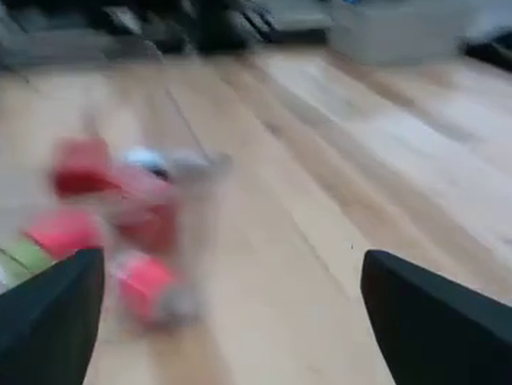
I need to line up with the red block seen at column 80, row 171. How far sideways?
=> 4.1 inches left
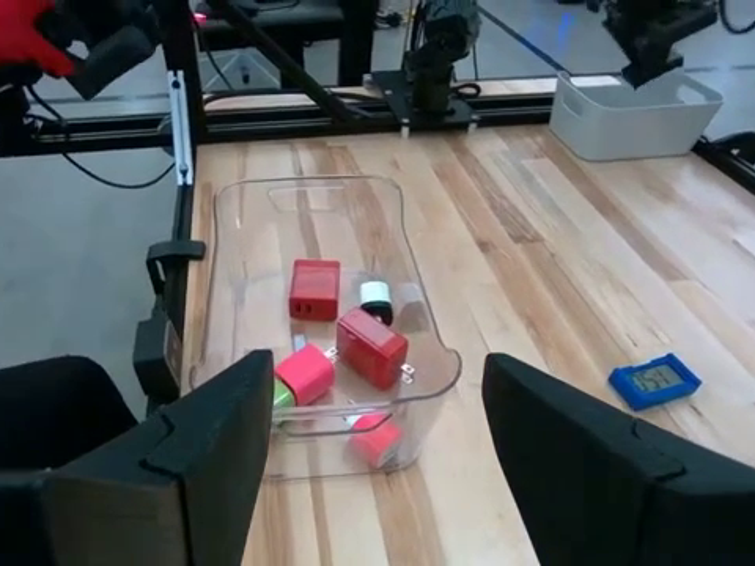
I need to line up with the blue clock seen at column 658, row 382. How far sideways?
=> 10.2 inches right
